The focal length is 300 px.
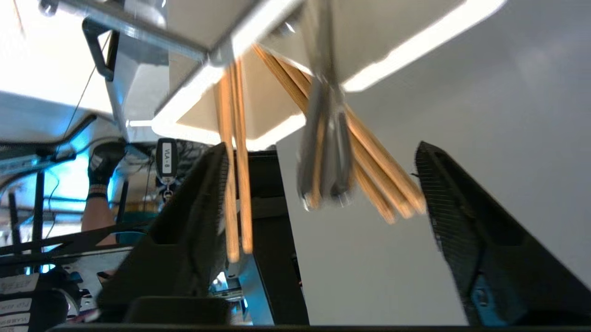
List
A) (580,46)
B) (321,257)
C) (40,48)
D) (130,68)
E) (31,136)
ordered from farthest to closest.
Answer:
1. (31,136)
2. (40,48)
3. (130,68)
4. (321,257)
5. (580,46)

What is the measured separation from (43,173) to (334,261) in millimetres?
1581

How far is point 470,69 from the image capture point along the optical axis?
14.8cm

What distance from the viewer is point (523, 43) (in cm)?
13.3

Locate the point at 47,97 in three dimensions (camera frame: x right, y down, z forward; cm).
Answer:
(-77.5, -23.2, 94.3)

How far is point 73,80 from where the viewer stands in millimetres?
901

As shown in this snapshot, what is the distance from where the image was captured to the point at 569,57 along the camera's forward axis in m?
0.122

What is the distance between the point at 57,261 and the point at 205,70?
32.2 cm

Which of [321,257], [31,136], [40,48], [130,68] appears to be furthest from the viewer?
[31,136]

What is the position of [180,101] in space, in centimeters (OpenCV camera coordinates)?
(-5.5, -3.4, 14.7)

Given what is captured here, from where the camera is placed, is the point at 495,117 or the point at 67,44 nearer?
the point at 495,117

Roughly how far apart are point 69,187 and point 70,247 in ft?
4.614

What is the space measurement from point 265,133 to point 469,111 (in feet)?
0.378

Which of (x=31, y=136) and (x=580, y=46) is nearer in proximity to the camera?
(x=580, y=46)

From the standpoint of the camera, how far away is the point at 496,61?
0.140 m

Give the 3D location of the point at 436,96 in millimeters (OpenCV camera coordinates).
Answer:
(76, -40, 158)

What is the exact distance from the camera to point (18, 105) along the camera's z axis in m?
0.947

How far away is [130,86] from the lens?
1.990 feet

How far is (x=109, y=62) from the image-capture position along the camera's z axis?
58.8 centimetres

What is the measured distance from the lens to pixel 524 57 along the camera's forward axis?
0.435ft

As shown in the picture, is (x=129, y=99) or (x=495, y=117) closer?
(x=495, y=117)

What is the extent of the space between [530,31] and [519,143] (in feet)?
0.164

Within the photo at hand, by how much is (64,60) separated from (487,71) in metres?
1.030
